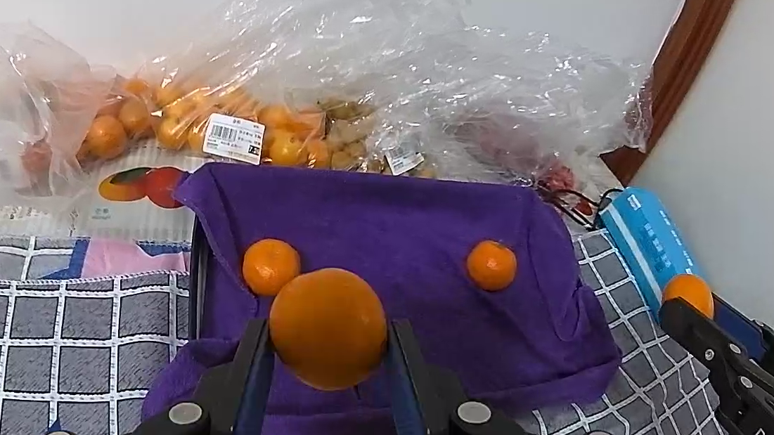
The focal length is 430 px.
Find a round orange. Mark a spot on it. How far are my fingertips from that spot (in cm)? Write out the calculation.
Where the fingertips would meet: pixel (326, 334), depth ≈ 13.1 cm
Round orange: pixel (493, 265), depth ≈ 32.7 cm
Ahead = object depth - fingertip depth = 32.7 - 13.1 = 19.6 cm
Right of the fingertips ≈ 13.3 cm
Down from the fingertips ≈ 0.0 cm
Total distance = sqrt(ahead^2 + right^2 + down^2) = sqrt(19.6^2 + 13.3^2 + 0.0^2) = 23.7 cm
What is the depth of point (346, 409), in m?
0.256
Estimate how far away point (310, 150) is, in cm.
39.4
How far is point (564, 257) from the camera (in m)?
0.361
